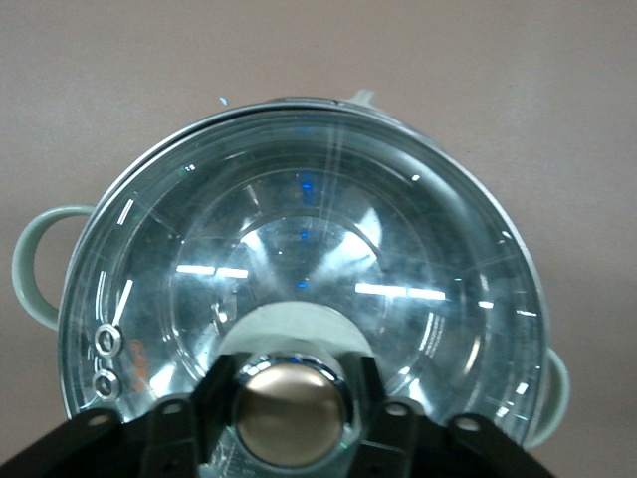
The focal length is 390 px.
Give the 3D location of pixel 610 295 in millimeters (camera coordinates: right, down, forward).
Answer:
(248, 44, 327)

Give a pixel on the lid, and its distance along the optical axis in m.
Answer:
(300, 250), 0.217 m

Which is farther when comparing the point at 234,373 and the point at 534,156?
the point at 534,156

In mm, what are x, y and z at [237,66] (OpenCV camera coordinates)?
(-67, -142, 308)

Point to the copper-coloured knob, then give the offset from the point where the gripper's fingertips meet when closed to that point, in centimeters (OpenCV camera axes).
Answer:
[291, 410], offset (0.0, -0.4, -3.0)

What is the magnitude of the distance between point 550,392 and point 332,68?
278mm

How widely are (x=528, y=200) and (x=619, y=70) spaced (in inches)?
4.98

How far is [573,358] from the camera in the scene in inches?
13.07

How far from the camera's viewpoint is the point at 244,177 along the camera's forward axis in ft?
0.67

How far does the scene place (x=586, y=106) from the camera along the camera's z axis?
1.027 feet

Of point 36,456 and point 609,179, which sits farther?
point 609,179

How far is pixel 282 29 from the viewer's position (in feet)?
1.00

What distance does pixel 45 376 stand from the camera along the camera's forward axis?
0.33 meters

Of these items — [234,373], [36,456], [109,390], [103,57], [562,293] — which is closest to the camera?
[36,456]

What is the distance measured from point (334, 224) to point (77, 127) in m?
0.24

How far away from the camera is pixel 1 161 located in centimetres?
31.4

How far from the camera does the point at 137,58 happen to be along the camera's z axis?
0.31 m

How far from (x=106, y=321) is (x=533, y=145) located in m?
0.33

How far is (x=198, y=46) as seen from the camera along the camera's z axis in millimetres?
306
